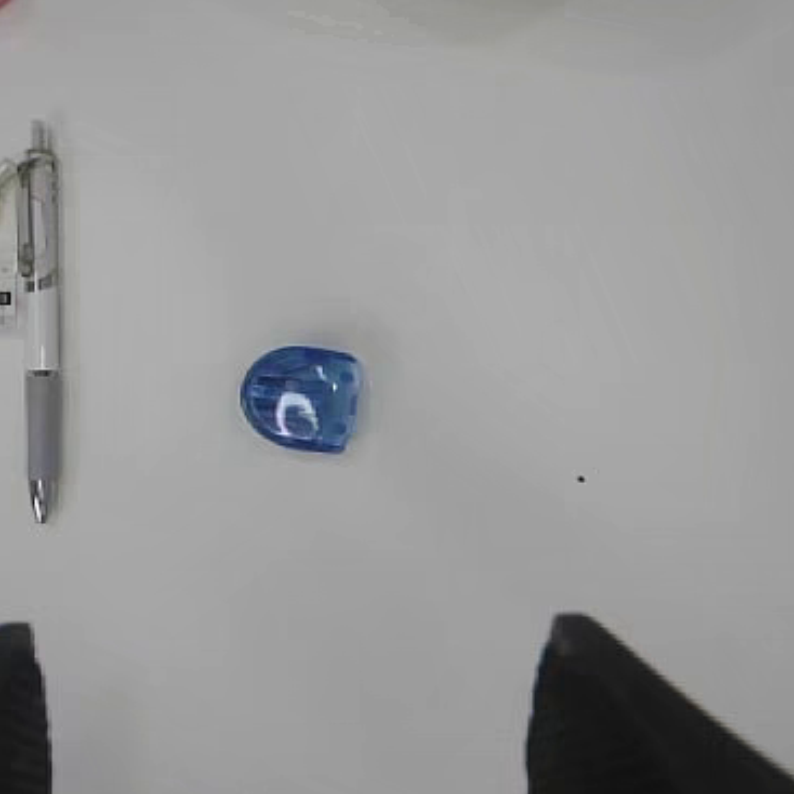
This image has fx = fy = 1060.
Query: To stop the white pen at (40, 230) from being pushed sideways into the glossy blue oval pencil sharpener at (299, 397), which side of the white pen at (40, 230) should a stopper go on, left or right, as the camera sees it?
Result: Right
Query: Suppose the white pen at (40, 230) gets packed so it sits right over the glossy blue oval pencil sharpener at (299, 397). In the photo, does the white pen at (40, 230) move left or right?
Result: Right
